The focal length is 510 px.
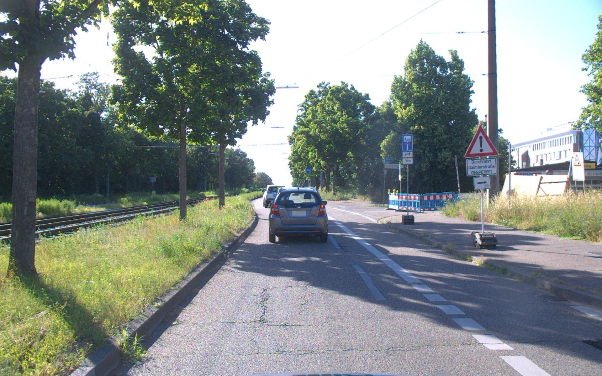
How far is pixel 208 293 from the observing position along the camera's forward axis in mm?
7394

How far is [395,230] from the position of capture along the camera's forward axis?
62.1ft

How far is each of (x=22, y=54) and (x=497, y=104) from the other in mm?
18211

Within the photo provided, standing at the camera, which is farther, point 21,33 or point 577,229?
point 577,229

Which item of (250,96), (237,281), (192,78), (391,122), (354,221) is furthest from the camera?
(391,122)

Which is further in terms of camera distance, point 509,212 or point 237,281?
point 509,212

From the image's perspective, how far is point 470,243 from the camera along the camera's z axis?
13269mm

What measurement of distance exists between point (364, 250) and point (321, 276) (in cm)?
384

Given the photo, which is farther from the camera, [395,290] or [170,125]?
[170,125]

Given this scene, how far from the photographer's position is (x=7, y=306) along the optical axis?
515 cm

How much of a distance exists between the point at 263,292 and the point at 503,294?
11.9 ft

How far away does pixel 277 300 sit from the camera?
22.6 feet

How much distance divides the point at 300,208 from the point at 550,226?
23.9 ft

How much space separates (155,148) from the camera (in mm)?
75482

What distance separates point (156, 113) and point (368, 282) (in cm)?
957

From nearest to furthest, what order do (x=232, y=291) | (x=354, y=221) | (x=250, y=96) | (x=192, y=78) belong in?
(x=232, y=291) → (x=192, y=78) → (x=354, y=221) → (x=250, y=96)

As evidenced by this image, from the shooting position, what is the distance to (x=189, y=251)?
967 centimetres

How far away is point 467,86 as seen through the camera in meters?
45.3

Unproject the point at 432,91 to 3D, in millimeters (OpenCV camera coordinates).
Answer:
(10958, -7709, 43687)

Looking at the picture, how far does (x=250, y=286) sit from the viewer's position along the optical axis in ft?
25.9

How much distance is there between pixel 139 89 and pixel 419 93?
33.5 metres

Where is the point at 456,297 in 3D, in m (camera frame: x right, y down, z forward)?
(2.21, 1.57, 7.43)

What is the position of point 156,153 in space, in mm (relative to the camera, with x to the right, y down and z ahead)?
(-22270, -4476, 75689)
